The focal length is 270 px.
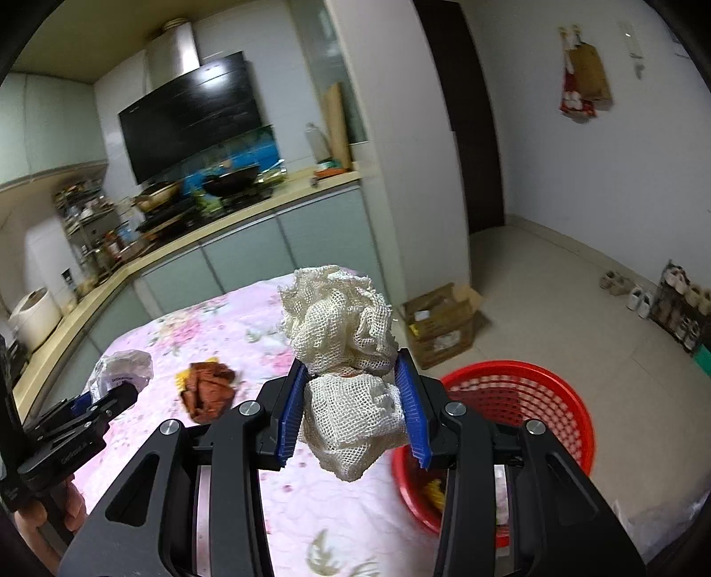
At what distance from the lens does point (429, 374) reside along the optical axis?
1.082m

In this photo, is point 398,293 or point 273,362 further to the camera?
point 398,293

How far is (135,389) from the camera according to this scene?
0.530 ft

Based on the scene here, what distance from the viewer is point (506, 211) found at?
81.56 inches

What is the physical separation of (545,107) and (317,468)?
2.121 meters

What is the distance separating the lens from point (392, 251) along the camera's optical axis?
1072 millimetres

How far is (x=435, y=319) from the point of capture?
40.09 inches

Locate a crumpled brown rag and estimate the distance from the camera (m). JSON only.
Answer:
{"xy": [208, 391], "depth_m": 0.279}

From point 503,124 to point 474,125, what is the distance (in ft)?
0.858

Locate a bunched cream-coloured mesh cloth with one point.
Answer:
[347, 355]

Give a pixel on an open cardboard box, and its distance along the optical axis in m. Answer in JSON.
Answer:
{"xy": [444, 323], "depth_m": 1.018}

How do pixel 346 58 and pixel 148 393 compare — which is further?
pixel 346 58

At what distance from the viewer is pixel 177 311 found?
1.832ft

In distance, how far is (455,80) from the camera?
1456mm

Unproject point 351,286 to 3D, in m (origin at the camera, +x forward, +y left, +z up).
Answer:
(0.116, 0.001, 0.002)

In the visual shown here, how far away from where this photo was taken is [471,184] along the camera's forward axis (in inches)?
74.36

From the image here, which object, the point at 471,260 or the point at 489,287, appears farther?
the point at 471,260

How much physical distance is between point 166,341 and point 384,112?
0.895 meters

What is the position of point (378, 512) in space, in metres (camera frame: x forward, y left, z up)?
(0.162, -0.020, -0.174)

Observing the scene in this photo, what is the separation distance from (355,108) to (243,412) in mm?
1060

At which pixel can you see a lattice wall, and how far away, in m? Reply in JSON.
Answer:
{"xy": [555, 408], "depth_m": 0.225}
